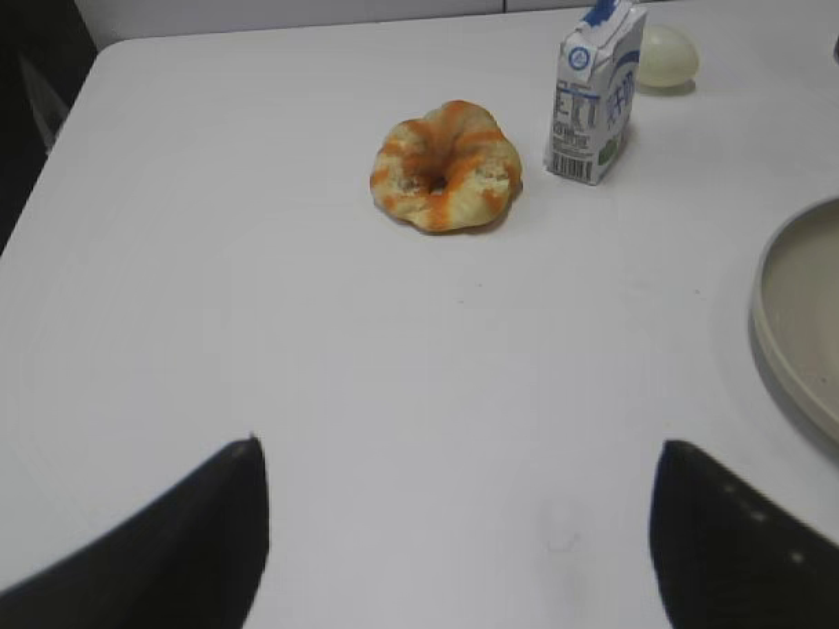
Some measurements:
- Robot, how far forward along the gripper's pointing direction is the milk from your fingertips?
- approximately 357 mm
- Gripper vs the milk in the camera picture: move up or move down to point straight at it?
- up
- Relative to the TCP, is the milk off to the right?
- yes
